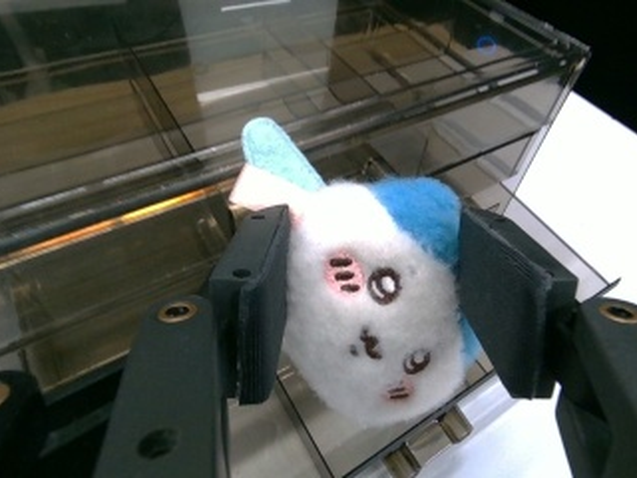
Of the spot at pixel 108,395 and the blue cap at pixel 426,214, which has the smaller depth? Format: JSON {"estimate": "spot at pixel 108,395"}
Give me the range from the camera to the spot at pixel 480,277. Measure in mm. Format: JSON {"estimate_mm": 86}
what is distance of the spot at pixel 411,140 to the camera
Measure in mm. Format: JSON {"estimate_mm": 140}
